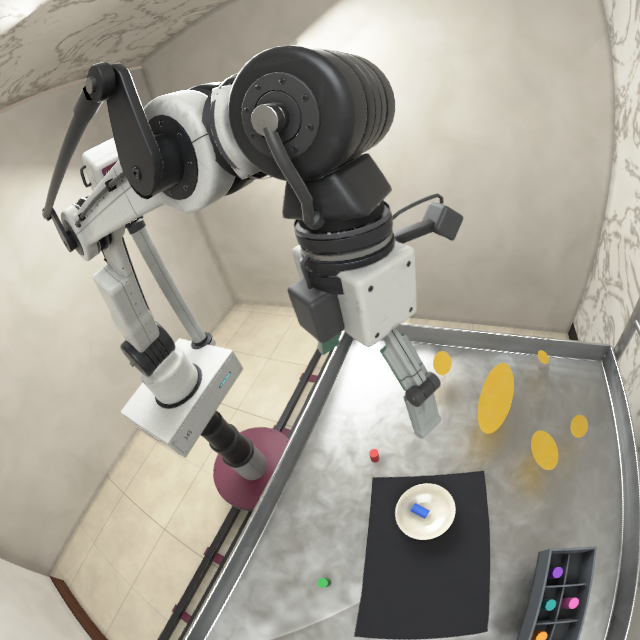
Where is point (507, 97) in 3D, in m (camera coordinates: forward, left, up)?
(0.986, -0.962, 1.142)

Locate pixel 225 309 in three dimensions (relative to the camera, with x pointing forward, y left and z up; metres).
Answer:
(2.872, 0.954, 0.106)

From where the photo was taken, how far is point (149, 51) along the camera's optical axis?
1.31 m

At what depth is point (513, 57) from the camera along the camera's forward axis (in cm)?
81.4

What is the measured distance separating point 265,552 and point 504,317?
6.861 feet

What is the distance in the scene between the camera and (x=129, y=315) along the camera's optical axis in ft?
1.92

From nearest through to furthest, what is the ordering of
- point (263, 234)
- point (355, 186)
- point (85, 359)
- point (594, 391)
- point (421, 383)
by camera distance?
point (355, 186), point (421, 383), point (594, 391), point (85, 359), point (263, 234)

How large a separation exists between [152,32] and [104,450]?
9.838ft

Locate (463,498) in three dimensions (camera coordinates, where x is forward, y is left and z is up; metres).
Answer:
(0.611, -0.377, -0.469)

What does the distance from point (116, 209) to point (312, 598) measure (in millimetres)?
866

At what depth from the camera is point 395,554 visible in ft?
1.80

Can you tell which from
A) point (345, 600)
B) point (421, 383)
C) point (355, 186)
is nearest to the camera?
point (355, 186)

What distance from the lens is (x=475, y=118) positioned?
1148mm

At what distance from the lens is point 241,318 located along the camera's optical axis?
2.79 metres

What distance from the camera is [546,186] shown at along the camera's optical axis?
3.932 ft

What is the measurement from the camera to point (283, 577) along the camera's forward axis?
1.805 ft

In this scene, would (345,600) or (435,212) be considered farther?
(345,600)

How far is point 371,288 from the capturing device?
0.17 meters

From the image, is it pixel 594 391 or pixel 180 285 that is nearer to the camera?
pixel 594 391

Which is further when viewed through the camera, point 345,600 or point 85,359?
point 85,359

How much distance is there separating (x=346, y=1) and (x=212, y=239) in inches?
86.39

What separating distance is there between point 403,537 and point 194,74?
268.0 cm

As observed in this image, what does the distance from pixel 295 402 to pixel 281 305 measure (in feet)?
3.75
